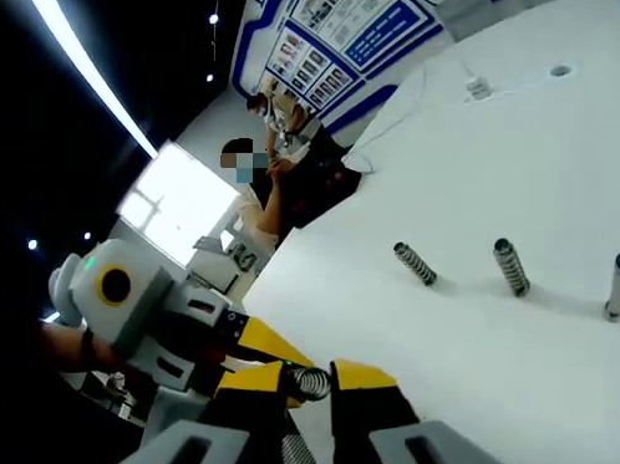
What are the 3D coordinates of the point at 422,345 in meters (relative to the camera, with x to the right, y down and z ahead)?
(0.099, 0.099, 0.200)

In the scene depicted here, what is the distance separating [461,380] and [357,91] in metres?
3.220

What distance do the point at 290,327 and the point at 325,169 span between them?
1.208ft

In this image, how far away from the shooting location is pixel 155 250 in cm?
401.6

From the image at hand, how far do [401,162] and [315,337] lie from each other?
352mm

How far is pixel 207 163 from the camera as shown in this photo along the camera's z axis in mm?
4250

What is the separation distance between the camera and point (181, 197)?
4118 mm

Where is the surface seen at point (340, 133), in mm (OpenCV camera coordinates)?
(469, -1518, 3824)

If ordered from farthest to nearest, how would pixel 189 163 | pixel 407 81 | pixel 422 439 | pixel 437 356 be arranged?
pixel 189 163
pixel 407 81
pixel 437 356
pixel 422 439

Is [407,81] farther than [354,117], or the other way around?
[354,117]

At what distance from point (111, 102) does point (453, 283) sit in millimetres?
2728

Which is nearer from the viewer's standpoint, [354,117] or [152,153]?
[354,117]

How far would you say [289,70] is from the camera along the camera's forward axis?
3070mm

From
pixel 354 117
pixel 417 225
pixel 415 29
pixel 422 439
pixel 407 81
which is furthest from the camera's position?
pixel 354 117

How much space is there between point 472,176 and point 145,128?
4.616 metres

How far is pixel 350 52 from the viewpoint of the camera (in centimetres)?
227.5

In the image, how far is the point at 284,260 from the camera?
2.134ft

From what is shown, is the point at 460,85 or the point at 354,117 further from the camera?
the point at 354,117

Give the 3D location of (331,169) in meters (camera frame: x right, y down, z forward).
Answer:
(0.050, -0.144, 0.591)

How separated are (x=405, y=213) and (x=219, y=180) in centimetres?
441.2

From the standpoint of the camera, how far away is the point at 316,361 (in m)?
0.298

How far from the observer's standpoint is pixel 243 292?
3643 mm

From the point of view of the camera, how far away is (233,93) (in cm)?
437.4
